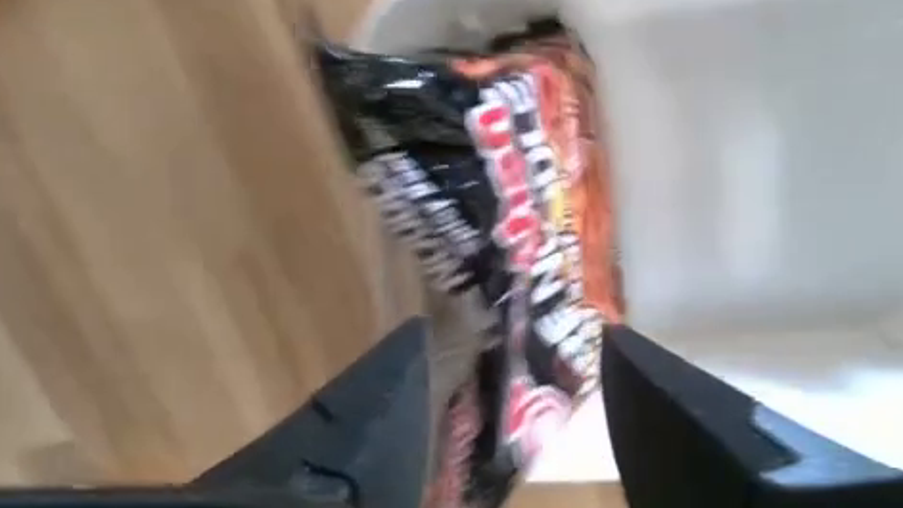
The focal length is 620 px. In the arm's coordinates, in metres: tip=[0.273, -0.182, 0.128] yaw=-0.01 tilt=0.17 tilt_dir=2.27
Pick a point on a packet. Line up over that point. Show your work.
Packet: pixel (487, 265)
Spot straight below the gripper: (528, 215)
Error right in the image ~ -0.008 m
Error up in the image ~ 0.009 m (measured in the arm's xy plane; from this camera angle, the point appears below the landing spot)
Image right, in the arm's axes = (cos(yaw), sin(yaw)) = (cos(-0.01), sin(-0.01)) = (1.000, -0.010)
Image up, in the arm's axes = (-sin(yaw), cos(yaw)) = (0.010, 1.000)
Move = error right * image right + error up * image up = -0.008 * (1.000, -0.010) + 0.009 * (0.010, 1.000) = (-0.008, 0.009) m
New position = tip + move = (0.273, -0.182) + (-0.008, 0.009) = (0.265, -0.173) m
Length of the move = sqrt((-0.008)**2 + 0.009**2) = 0.012 m
Lined up before the move (within 0.02 m)? 0.012 < 0.02, so yes
